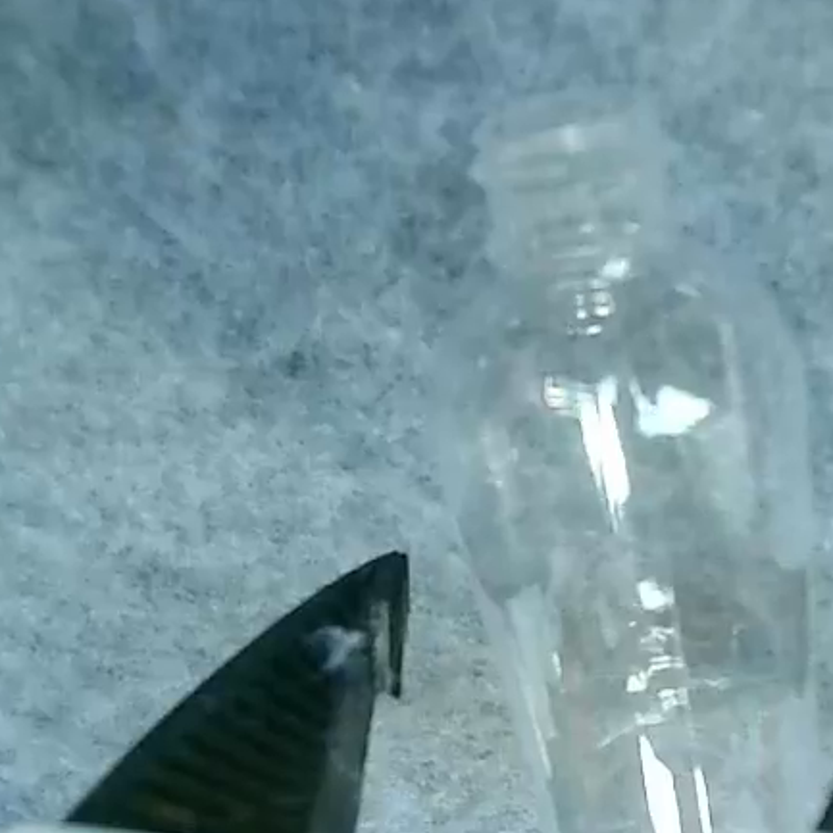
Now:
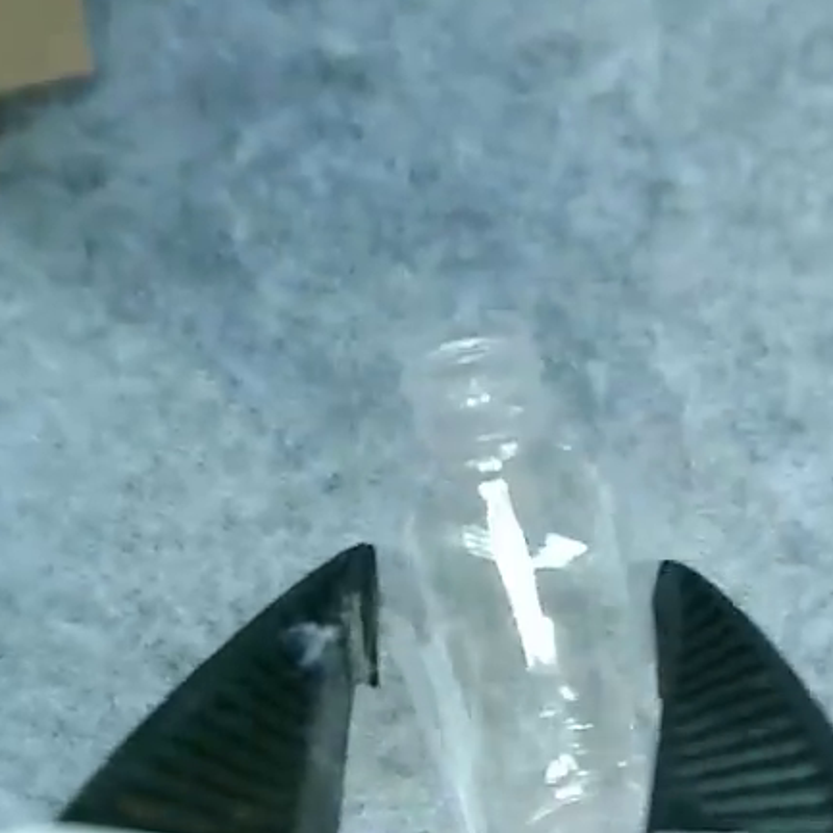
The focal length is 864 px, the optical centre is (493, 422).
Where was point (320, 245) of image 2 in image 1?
[253, 56]
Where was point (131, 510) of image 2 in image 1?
[77, 398]
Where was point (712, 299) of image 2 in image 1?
[758, 109]
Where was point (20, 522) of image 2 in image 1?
out of view
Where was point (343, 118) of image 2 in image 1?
out of view
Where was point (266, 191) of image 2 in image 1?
out of view
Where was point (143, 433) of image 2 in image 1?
[78, 307]
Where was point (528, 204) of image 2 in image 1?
out of view
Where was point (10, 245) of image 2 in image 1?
out of view
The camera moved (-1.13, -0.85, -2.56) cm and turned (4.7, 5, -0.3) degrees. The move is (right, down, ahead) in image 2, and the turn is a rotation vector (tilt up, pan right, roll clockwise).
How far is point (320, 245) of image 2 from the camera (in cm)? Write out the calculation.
Same point in image 1: (253, 56)
Lens distortion: small
Corrected for the turn = (253, 56) rotated by (-4.7, -5, 0.3) degrees = (180, 127)
Parallax in x = 180 - 320 = -140 px
Pixels from centre = 180 - 493 = -313 px
Depth = (focal length · move right - pixels from centre · move ahead) / parallax = (864 · (-1.13) - (-313) · (-2.56)) / (-140) = (-976.32 - 801.28) / (-140) = -1777.6 / (-140) = 12.7 cm
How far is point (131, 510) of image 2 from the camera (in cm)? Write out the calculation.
Same point in image 1: (77, 398)
Lens distortion: small
Corrected for the turn = (77, 398) rotated by (-4.7, -5, 0.3) degrees = (-21, 467)
Parallax in x = -21 - 131 = -152 px
Pixels from centre = -21 - 493 = -514 px
Depth = (focal length · move right - pixels from centre · move ahead) / parallax = (864 · (-1.13) - (-514) · (-2.56)) / (-152) = (-976.32 - 1315.84) / (-152) = -2292.16 / (-152) = 15.1 cm
